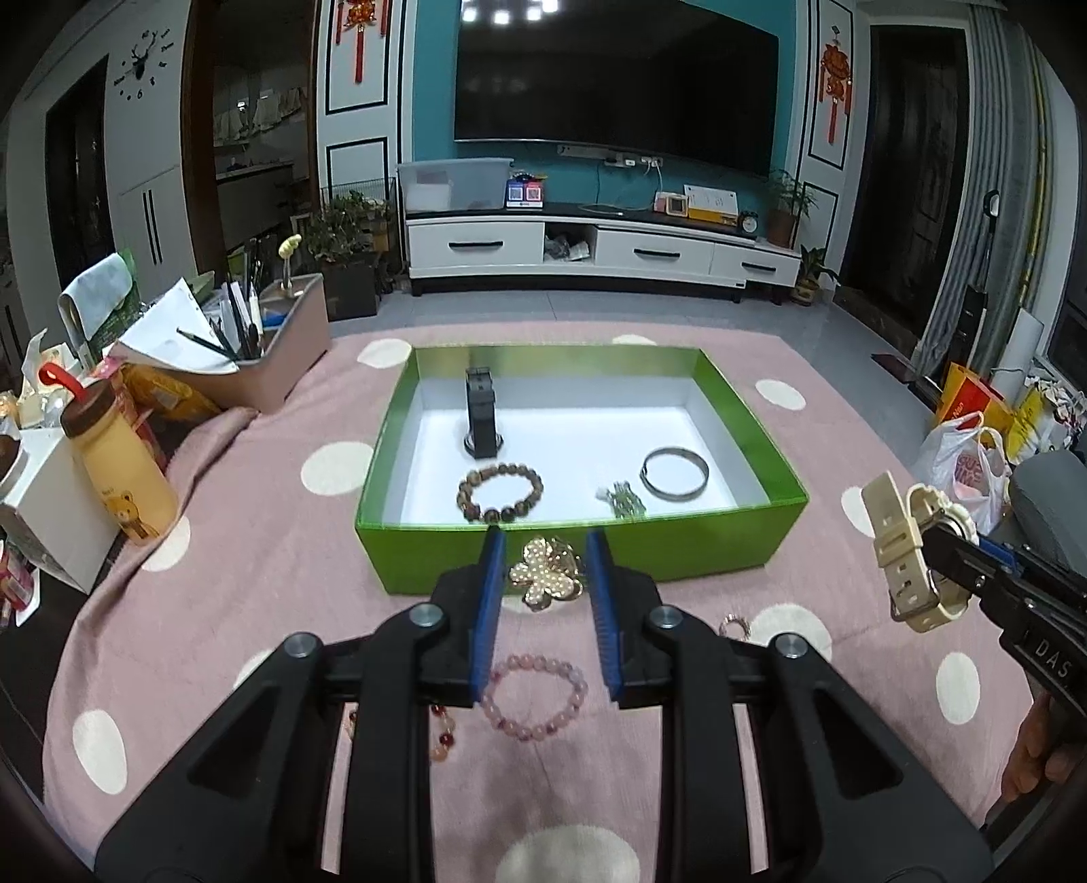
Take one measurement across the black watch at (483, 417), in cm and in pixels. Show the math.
Actual size ≈ 7.7 cm
Edge pixels: (483, 458), (484, 367)
Size in pixels = √((484 - 483)² + (458 - 367)²) = 91 px
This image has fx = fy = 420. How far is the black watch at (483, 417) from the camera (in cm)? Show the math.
Distance = focal length × actual size / size in pixels = 420 × 7.7 / 91 = 35.5 cm
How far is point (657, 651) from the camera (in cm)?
7.3
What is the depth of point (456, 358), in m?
0.370
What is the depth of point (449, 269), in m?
1.748
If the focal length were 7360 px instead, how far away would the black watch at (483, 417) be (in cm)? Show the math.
Distance = focal length × actual size / size in pixels = 7360 × 7.7 / 91 = 622.8 cm
